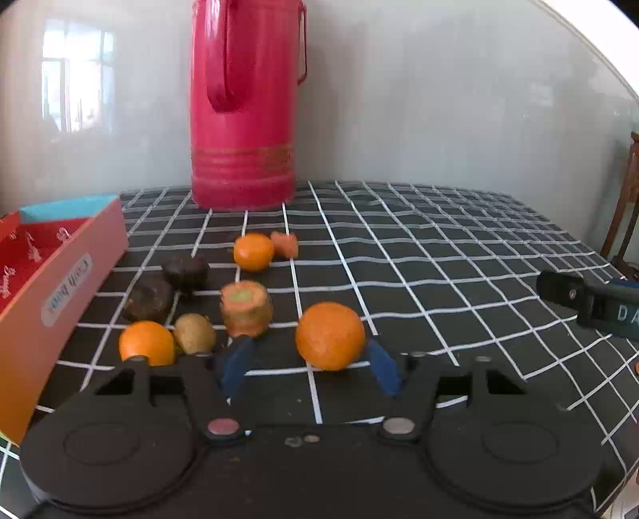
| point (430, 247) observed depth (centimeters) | 30.1 |
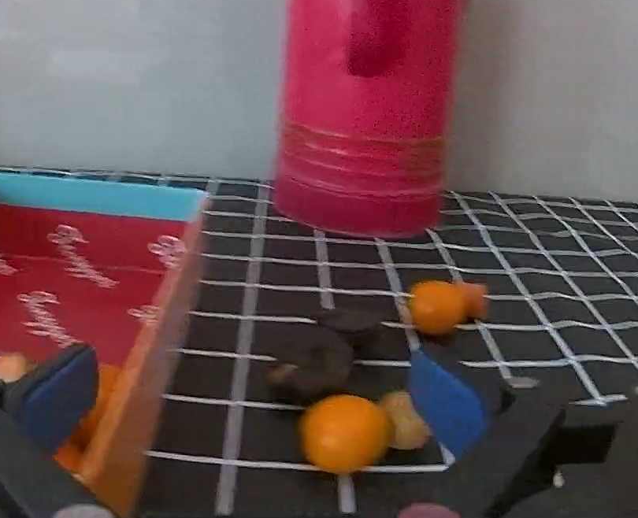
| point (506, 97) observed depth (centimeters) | 56.4 |
